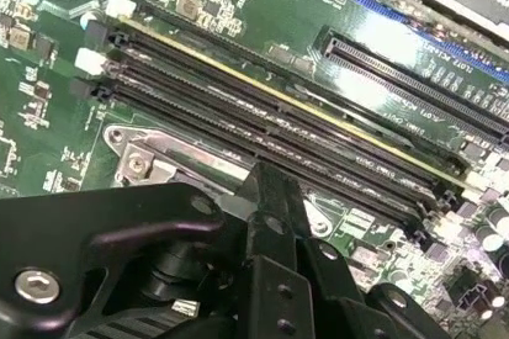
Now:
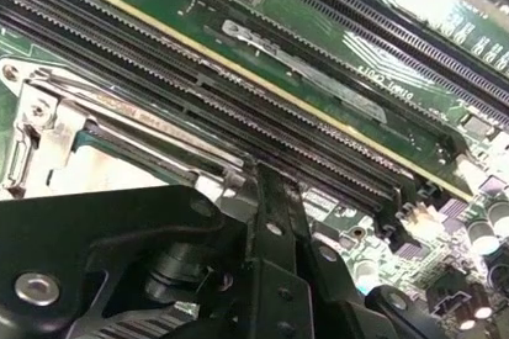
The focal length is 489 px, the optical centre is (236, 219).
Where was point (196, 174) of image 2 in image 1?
hidden
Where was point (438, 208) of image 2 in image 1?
[455, 211]
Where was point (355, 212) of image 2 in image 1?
[387, 227]
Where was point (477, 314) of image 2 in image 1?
[493, 304]
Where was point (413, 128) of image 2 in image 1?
[430, 152]
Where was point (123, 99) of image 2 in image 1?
[205, 151]
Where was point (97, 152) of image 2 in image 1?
hidden
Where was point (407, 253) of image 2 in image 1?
[434, 252]
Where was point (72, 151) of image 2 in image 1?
hidden
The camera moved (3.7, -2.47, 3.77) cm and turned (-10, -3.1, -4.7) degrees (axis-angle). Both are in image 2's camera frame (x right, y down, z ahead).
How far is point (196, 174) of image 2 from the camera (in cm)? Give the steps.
Same point in image 1: hidden, so can't triangulate
Estimated depth ≈ 16.4 cm
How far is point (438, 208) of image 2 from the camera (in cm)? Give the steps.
Same point in image 1: (455, 211)
Lens distortion: small
With the camera's turn undone = (455, 211) rotated by (10, 3.1, 4.7) degrees = (495, 143)
Shift in y = 143 - 208 = -65 px
Pixels from centre = 143 - 219 = -76 px
Depth = (focal length × move down - pixels from centre × move ahead) / shift = (489 × (-2.47) - (-76) × 3.77) / (-65) = (-1207.83 - (-286.52)) / (-65) = -921.31 / (-65) = 14.2 cm
